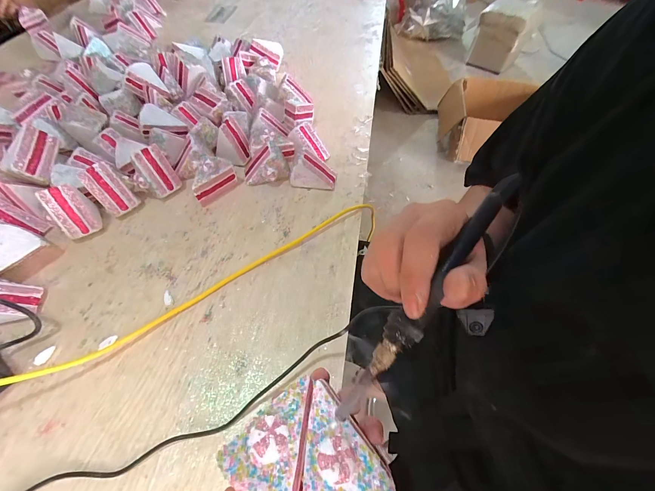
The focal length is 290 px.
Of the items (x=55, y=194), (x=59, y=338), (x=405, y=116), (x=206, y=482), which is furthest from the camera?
(x=405, y=116)

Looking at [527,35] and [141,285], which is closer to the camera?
[141,285]

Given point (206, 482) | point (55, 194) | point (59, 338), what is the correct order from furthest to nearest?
point (55, 194) → point (59, 338) → point (206, 482)

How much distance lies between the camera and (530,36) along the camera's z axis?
6.808 ft

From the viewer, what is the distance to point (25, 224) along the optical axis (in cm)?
48.7

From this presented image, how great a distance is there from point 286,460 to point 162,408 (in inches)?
9.51

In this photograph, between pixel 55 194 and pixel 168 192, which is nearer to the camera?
pixel 55 194

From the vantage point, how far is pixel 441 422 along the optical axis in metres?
0.331

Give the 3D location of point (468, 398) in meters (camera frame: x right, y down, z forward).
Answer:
(0.143, 0.155, 0.292)

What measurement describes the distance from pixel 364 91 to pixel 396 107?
47.09 inches

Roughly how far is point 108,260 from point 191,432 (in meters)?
0.313

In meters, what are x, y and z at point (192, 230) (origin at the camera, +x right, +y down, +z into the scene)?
(-0.245, -0.028, 0.522)

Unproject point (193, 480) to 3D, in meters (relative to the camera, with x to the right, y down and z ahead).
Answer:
(-0.151, 0.264, 0.322)

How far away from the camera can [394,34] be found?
2304 millimetres

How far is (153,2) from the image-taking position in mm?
1006

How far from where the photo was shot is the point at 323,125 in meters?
0.717

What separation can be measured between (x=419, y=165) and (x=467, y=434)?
5.274ft

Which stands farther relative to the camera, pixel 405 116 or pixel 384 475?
pixel 405 116

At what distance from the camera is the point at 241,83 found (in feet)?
2.257

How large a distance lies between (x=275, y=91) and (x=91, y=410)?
716 mm

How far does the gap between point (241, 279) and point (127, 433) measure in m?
0.233

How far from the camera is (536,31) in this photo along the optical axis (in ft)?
6.660

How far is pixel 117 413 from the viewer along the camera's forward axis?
362 mm
